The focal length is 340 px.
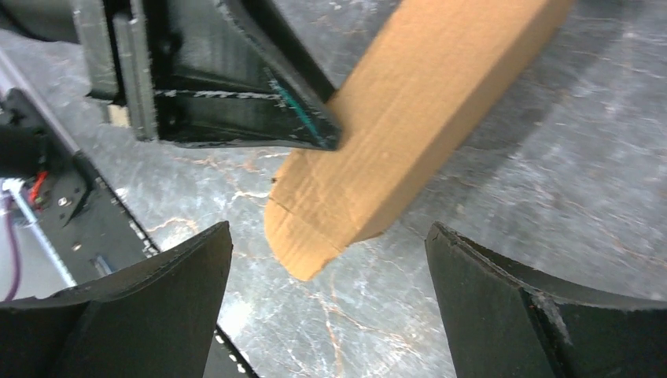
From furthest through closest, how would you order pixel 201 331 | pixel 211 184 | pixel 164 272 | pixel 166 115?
1. pixel 211 184
2. pixel 166 115
3. pixel 201 331
4. pixel 164 272

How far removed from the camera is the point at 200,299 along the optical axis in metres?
0.112

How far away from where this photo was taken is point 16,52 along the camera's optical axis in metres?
0.446

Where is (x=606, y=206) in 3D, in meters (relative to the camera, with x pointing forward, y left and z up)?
(0.206, -0.169, -0.010)

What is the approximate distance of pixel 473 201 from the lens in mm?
235

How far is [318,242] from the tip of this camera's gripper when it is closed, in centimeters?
3.1

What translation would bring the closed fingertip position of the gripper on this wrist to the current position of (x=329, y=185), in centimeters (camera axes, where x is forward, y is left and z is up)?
(2.2, 0.0, 1.9)

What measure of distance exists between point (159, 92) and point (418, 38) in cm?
11.1

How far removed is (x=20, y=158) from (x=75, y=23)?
0.356 metres

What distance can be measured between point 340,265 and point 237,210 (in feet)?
0.354

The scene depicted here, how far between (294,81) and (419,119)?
0.059m

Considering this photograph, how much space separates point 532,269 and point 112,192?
41.5 centimetres

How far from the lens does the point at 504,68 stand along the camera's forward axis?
0.163 meters

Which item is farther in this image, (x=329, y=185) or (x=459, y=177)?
(x=459, y=177)

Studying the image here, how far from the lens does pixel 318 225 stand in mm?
176

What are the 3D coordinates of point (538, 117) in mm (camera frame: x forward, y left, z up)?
(221, -135, 47)

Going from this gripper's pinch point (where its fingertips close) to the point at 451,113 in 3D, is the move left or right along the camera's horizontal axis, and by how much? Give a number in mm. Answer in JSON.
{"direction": "right", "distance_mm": 55}

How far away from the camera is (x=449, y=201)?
241mm

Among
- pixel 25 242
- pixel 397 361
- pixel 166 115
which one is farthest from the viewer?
pixel 25 242

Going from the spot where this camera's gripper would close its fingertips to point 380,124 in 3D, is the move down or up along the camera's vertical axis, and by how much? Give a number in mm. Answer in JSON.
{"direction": "up", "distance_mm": 47}

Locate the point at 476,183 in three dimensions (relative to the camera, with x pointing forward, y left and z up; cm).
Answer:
(23.4, -10.0, 0.4)

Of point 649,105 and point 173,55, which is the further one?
point 649,105

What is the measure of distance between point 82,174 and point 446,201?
0.397m

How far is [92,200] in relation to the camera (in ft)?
1.266

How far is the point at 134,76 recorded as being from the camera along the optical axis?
0.125 m

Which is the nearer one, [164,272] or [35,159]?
[164,272]

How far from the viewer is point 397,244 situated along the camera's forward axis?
25.5 cm
